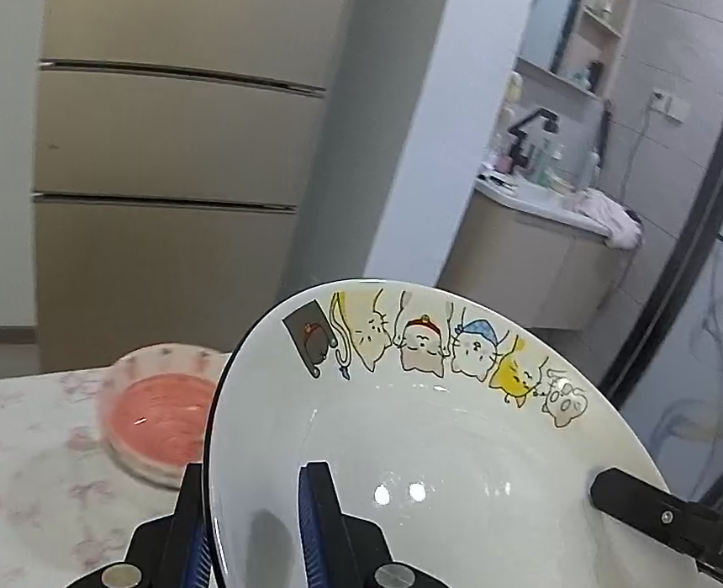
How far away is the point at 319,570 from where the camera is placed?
85 mm

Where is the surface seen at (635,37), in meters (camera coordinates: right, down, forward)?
(1.225, -1.099, 1.790)

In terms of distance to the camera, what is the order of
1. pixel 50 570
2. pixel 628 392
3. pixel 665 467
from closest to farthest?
pixel 50 570
pixel 665 467
pixel 628 392

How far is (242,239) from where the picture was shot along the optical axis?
1.045 m

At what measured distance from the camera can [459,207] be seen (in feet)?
4.411

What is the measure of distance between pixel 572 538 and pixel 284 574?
0.136 metres

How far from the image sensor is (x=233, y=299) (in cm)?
111.2

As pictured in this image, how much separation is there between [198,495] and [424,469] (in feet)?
0.349

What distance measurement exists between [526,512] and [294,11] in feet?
2.984

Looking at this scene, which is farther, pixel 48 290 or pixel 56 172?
pixel 48 290

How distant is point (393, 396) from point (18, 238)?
5.018 ft

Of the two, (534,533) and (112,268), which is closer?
(534,533)

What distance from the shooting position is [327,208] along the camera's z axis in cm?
151.5

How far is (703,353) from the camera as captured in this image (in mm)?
1641

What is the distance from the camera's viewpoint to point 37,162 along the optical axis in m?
0.776

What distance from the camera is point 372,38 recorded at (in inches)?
51.40

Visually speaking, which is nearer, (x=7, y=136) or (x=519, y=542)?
(x=519, y=542)

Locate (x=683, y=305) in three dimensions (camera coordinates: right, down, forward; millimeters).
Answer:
(1264, 11, 1727)

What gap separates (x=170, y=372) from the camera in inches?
15.50

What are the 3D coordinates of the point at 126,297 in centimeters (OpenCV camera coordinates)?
(-48.5, 0.1, 99.3)

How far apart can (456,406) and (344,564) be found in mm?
135

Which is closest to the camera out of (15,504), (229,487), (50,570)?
(229,487)

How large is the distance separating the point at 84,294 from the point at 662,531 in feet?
3.424
